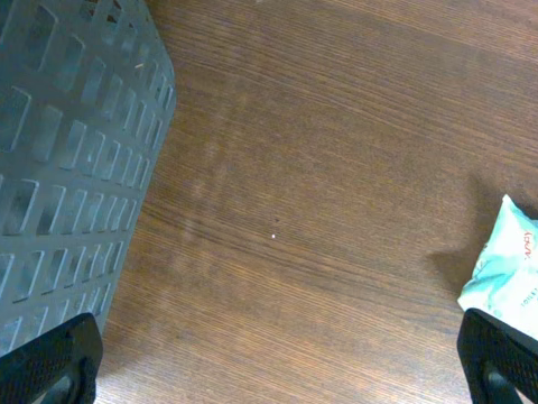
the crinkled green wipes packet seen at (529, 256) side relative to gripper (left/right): Right.
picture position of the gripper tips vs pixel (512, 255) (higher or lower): Lower.
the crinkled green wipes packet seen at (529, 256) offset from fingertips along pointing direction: 18.3 cm.
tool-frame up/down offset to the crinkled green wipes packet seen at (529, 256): Down: 10.2 cm.
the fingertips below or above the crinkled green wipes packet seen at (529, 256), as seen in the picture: Below.
